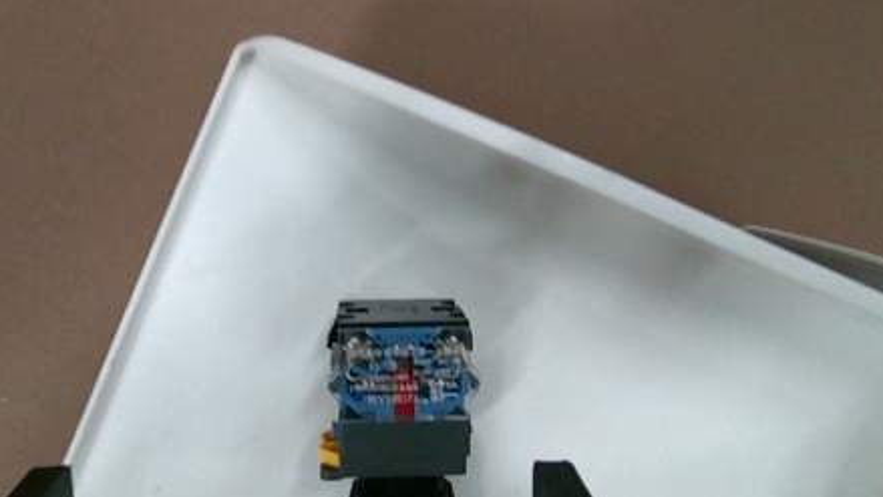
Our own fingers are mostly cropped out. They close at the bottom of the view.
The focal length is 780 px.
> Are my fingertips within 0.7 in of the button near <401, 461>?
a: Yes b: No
b: No
